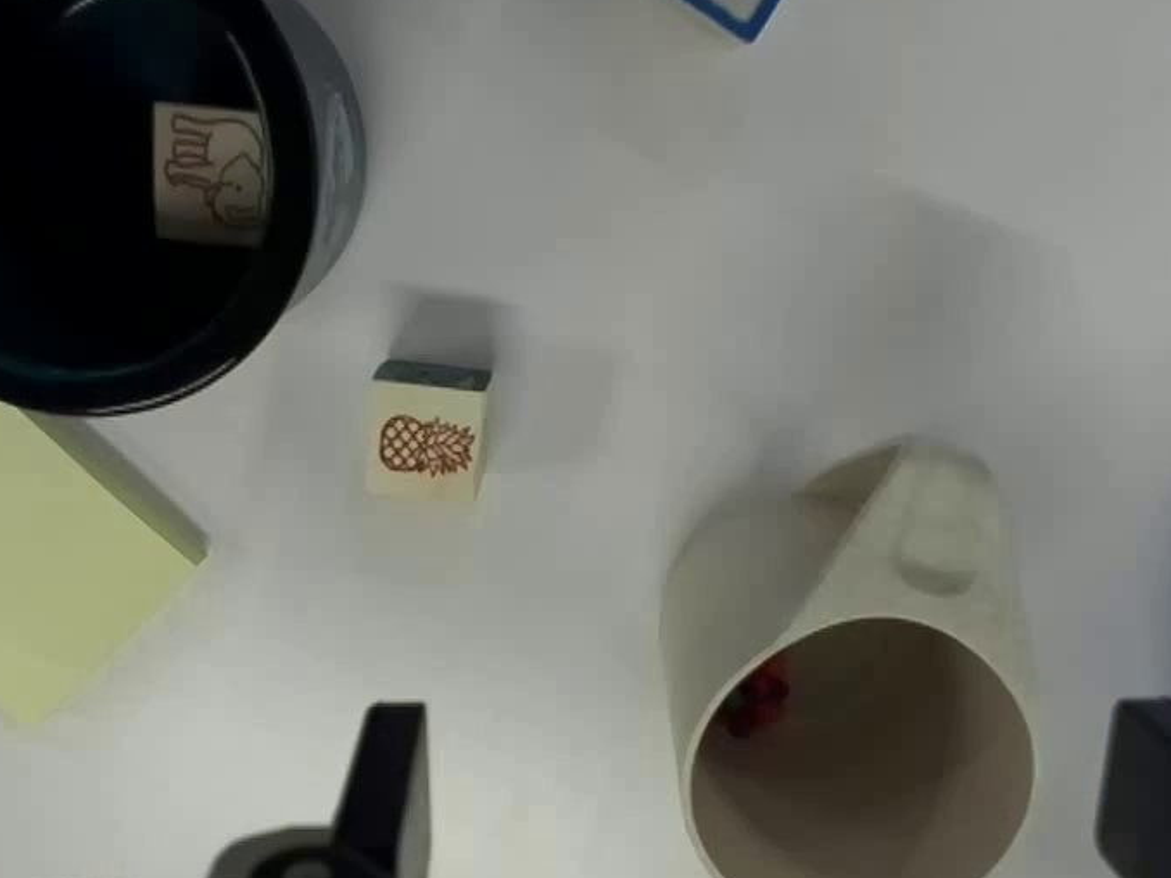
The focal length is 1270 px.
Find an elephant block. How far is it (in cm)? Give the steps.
Location: (213, 173)
Endpoints: (212, 108), (212, 244)
Size in the image = 244 - 108 = 136 px
Physical size ~ 3.2 cm
Depth = focal length * physical size / size in the image = 1270 * 3.2 / 136 = 29.9 cm
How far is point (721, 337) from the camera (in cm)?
34.9
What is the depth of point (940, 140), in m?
0.33
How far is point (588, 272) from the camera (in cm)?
34.4
